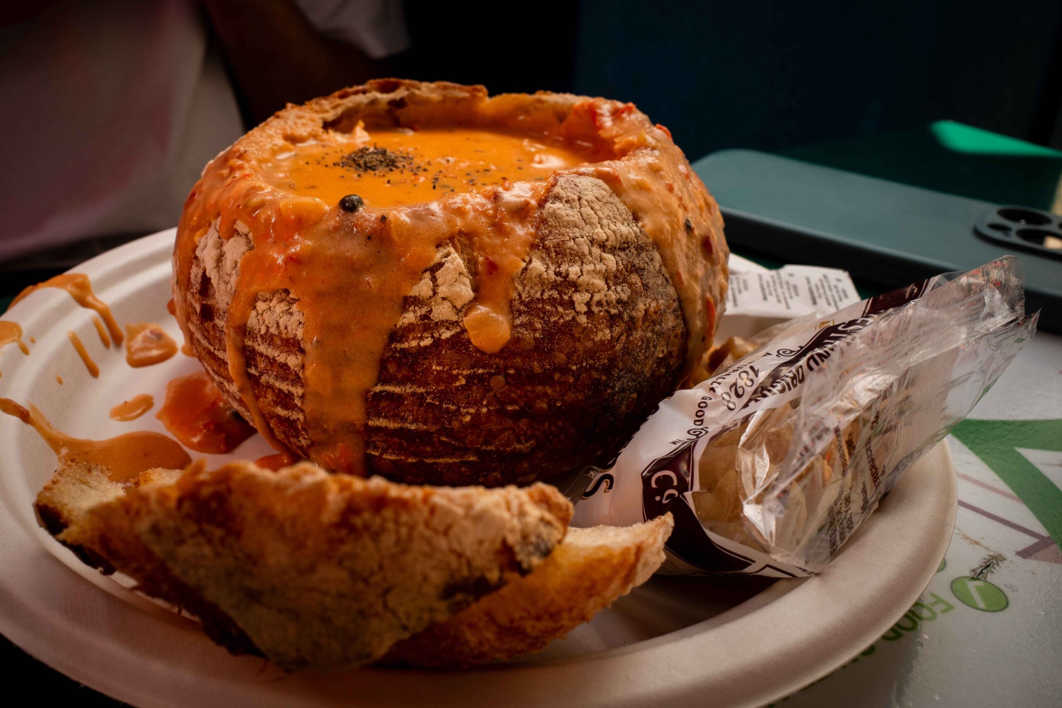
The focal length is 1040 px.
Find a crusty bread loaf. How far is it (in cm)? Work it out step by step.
Position in the image: (433, 377)
Edges: (179, 305), (722, 283)
Apparent size = √((722 − 179)² + (305 − 283)²) = 543 px
True size ≈ 14.1 cm
Distance from the camera = focal length × true size / apparent size = 1040 × 14.1 / 543 = 27.0 cm
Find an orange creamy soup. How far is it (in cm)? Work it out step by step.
Position in the image: (416, 162)
Edges: (264, 172), (588, 153)
Apparent size = √((588 − 264)² + (172 − 153)²) = 325 px
True size ≈ 9.7 cm
Distance from the camera = focal length × true size / apparent size = 1040 × 9.7 / 325 = 31.0 cm
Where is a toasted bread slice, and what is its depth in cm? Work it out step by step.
Position in the image: (304, 552)
Edges: (45, 526), (537, 560)
Apparent size = √((537 − 45)² + (560 − 526)²) = 493 px
True size ≈ 9.4 cm
Distance from the camera = focal length × true size / apparent size = 1040 × 9.4 / 493 = 19.8 cm
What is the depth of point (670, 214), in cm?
28.7
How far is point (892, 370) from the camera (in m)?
0.250
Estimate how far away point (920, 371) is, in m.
0.256
